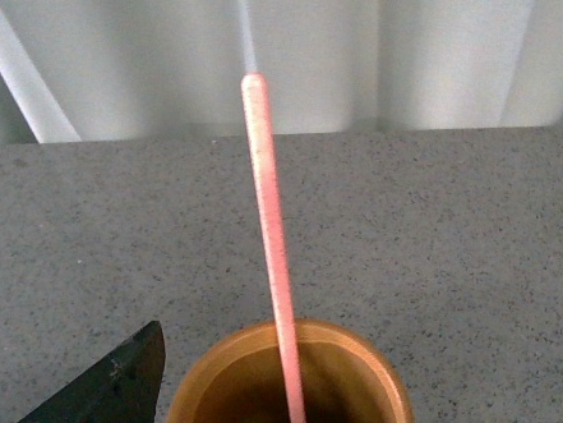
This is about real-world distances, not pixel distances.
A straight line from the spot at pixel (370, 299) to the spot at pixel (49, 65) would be 0.308 m long.
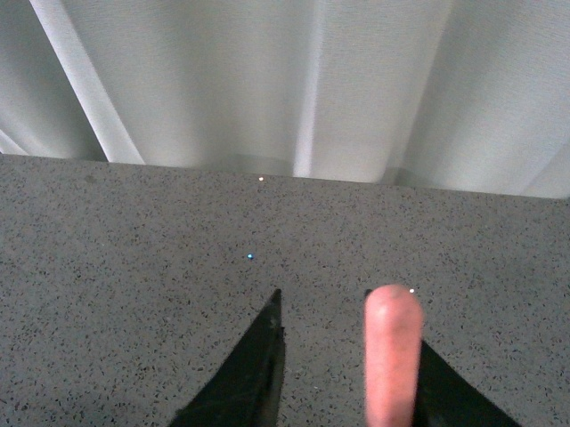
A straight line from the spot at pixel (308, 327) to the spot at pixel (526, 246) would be 0.208 m long.
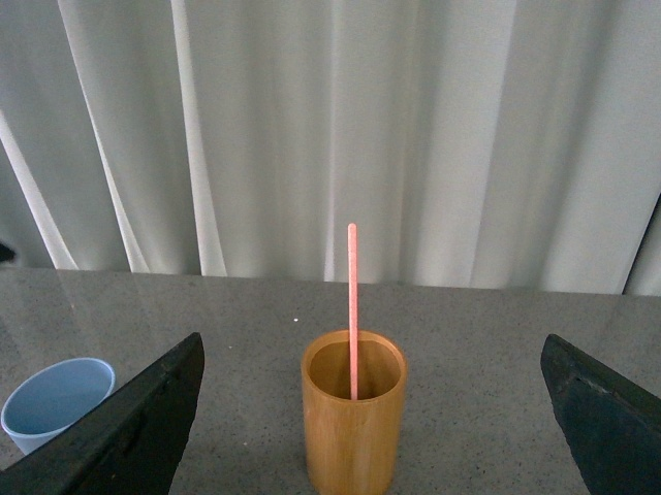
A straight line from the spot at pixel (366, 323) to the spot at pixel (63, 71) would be 0.521 m long.
